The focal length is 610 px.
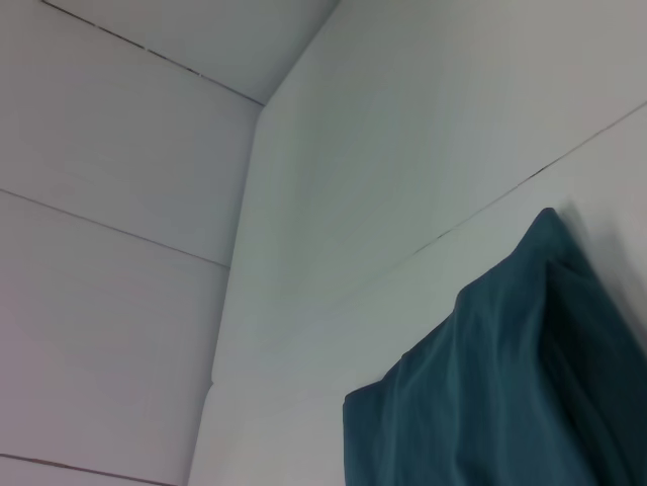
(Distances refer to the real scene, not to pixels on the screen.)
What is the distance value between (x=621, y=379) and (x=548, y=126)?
0.22m

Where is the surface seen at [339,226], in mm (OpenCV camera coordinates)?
(12, -23, 755)

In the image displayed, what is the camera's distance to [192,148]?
46.46 inches

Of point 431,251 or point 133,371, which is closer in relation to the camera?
point 431,251

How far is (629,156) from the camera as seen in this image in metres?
0.39

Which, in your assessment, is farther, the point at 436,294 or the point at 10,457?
the point at 10,457

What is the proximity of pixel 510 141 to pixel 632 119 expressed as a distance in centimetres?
11.7

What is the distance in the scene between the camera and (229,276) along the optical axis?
1.11 m

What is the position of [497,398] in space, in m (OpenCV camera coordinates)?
(0.095, 0.086, 0.346)

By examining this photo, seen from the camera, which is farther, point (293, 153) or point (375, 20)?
point (293, 153)

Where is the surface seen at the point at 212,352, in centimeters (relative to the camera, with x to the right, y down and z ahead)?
(-19.9, 18.4, 104.6)

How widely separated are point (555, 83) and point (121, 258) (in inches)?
30.37

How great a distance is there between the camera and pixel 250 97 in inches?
50.69

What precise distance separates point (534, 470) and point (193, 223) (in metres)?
0.89

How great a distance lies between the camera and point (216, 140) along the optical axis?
1.22m

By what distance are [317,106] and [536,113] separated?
546 millimetres

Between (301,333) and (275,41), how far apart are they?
2.115 feet

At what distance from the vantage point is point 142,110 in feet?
3.78

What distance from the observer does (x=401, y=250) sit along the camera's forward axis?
60.2 centimetres

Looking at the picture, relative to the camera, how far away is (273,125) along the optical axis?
1.19 meters

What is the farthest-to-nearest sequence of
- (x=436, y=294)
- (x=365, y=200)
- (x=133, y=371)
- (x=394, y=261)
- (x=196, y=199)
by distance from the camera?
(x=196, y=199) > (x=133, y=371) > (x=365, y=200) > (x=394, y=261) > (x=436, y=294)

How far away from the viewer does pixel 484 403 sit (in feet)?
1.18

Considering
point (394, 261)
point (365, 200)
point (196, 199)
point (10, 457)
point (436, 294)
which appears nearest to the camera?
point (436, 294)
